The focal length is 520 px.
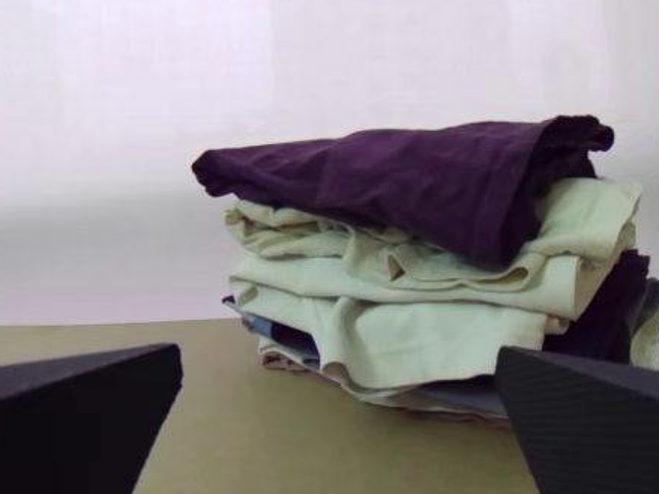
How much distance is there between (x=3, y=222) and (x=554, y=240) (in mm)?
716

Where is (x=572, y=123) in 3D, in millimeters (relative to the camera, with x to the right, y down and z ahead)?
(154, -77, 294)

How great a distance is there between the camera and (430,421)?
34.1 centimetres

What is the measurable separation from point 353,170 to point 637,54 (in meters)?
0.55

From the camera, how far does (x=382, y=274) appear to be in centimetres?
32.4

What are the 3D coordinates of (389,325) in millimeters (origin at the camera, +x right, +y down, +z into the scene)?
(37, 49, 318)

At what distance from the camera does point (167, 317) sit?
676 mm

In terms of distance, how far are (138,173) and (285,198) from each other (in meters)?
0.35

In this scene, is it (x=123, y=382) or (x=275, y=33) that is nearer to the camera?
(x=123, y=382)

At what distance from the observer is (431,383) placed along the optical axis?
1.015 ft

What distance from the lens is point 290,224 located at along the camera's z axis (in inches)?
15.49

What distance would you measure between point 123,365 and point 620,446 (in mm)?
80

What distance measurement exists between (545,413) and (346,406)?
0.985 feet

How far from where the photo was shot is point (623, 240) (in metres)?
0.28

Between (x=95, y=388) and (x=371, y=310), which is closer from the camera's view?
(x=95, y=388)

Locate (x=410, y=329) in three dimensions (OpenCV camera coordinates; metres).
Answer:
(0.049, 0.050, 0.306)

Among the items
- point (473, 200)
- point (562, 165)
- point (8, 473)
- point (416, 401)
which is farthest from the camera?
point (416, 401)

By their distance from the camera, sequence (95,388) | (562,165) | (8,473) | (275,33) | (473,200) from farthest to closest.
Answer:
(275,33)
(562,165)
(473,200)
(95,388)
(8,473)

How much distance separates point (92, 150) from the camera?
24.63 inches

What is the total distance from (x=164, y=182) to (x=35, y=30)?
0.958 feet

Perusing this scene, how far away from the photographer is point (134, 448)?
0.276ft

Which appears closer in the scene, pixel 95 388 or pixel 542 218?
pixel 95 388

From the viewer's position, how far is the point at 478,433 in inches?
12.47
